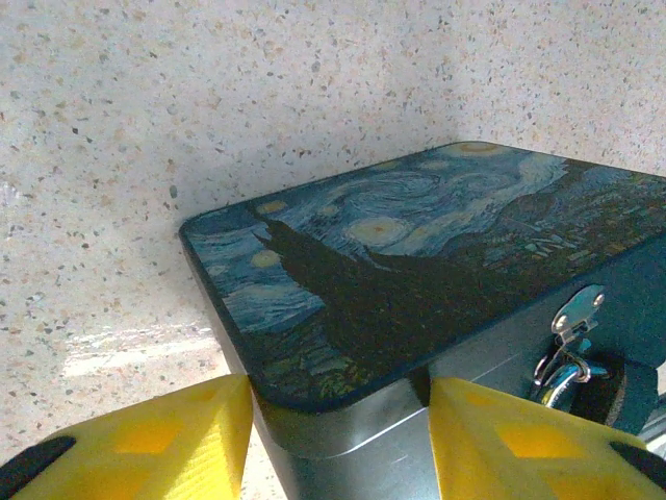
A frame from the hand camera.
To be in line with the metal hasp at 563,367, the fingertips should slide 64 mm right.
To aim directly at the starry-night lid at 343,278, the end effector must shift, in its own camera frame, up.
